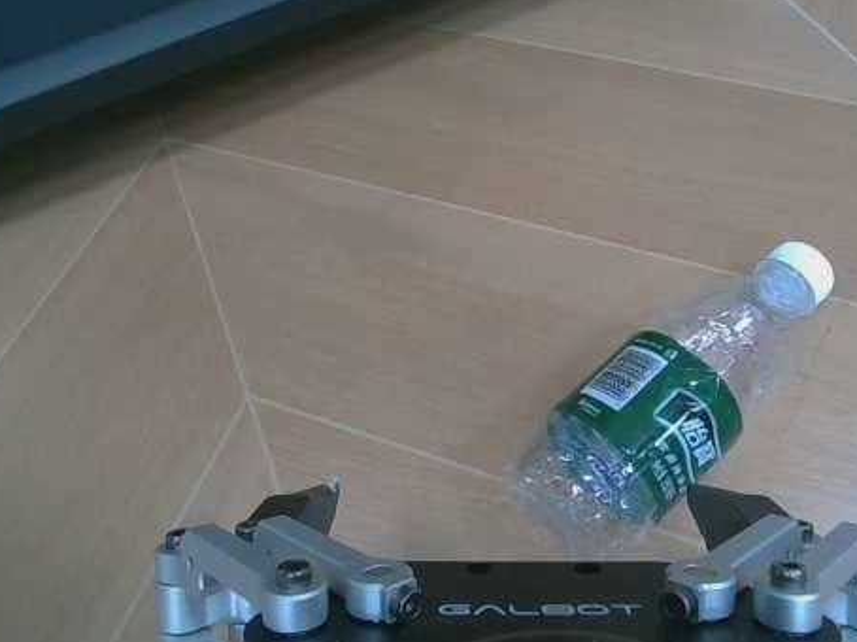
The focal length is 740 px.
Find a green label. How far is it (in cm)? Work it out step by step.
Position in the image: (657, 403)
Endpoints: (606, 364), (710, 465)
Apparent size = sqrt((710 - 606)**2 + (465 - 364)**2) = 145 px
Actual size ~ 5.6 cm
Distance from the camera = focal length * actual size / apparent size = 740 * 5.6 / 145 = 28.6 cm
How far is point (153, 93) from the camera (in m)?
0.481
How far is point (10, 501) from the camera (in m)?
0.344
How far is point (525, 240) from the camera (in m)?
0.397
